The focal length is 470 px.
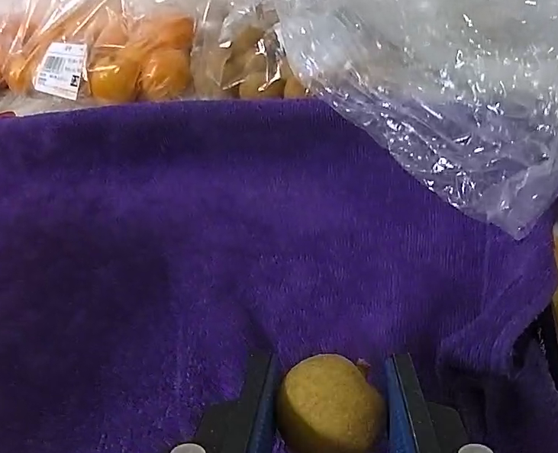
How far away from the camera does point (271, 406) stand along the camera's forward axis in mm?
98

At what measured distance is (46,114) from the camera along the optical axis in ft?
0.733

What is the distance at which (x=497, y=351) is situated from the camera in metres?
0.115

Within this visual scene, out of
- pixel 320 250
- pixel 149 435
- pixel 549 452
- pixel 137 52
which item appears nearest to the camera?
pixel 549 452

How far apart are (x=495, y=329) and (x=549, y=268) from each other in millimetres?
28

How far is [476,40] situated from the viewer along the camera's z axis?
17.3cm

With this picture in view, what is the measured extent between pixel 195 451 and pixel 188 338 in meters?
0.087

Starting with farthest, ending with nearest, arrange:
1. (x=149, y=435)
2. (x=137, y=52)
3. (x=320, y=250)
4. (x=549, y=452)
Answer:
(x=137, y=52) → (x=320, y=250) → (x=149, y=435) → (x=549, y=452)

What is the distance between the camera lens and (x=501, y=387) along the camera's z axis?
117 millimetres

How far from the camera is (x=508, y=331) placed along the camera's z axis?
4.54 inches

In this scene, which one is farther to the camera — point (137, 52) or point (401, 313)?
point (137, 52)

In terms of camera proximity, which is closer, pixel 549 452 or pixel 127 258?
pixel 549 452

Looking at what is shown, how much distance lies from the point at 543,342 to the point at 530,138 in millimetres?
74

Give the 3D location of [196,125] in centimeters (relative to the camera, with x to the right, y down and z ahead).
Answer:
(-3.8, -4.6, 21.0)

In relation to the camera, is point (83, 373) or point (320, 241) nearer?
point (83, 373)

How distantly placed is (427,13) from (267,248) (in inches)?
4.91

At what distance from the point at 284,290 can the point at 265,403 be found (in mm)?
79

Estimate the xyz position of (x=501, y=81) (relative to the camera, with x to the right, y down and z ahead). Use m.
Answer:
(0.086, -0.059, 0.165)

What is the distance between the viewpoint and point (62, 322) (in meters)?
0.174

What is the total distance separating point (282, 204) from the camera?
201 mm

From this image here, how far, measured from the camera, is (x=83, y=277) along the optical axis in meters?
0.188

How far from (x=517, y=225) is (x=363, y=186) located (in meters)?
0.071

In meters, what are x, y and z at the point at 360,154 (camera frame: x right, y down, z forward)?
(0.033, -0.030, 0.190)
